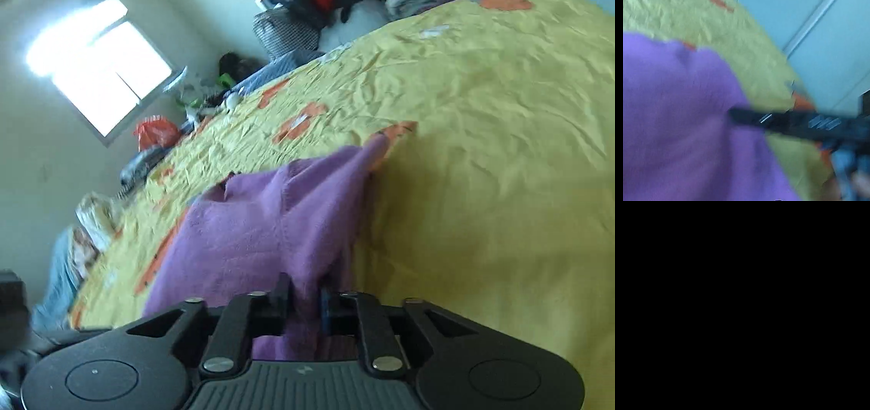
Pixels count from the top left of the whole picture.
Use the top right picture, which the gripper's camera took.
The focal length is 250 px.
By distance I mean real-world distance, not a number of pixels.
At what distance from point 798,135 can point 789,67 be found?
0.406 metres

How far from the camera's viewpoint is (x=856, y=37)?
736 mm

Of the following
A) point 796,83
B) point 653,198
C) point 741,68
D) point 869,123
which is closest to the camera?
point 653,198

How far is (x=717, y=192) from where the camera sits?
0.188m

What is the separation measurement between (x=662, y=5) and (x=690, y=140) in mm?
348

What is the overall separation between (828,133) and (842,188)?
0.060 metres

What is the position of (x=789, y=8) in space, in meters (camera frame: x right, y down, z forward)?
(0.195, -0.397, 0.991)

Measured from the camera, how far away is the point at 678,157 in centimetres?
18.5

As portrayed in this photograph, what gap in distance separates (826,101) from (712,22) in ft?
1.546

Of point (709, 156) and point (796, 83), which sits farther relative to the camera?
point (796, 83)

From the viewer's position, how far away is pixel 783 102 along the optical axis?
1.403 ft

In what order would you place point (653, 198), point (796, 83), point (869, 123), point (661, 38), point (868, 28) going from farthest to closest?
1. point (868, 28)
2. point (796, 83)
3. point (661, 38)
4. point (869, 123)
5. point (653, 198)

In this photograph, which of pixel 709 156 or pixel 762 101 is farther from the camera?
pixel 762 101

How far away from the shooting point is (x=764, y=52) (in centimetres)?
55.8

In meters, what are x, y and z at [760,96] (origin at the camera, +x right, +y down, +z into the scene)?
(0.023, -0.006, 0.393)

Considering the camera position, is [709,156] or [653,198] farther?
[709,156]

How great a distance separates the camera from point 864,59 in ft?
2.324

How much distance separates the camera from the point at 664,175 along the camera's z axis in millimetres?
168

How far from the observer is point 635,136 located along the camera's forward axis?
16.8 centimetres

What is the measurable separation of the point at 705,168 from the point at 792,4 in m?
0.945

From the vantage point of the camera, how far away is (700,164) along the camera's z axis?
193 millimetres

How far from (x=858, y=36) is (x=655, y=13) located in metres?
0.628

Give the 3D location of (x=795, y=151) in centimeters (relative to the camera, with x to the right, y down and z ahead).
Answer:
(7.2, 7.0, 34.3)
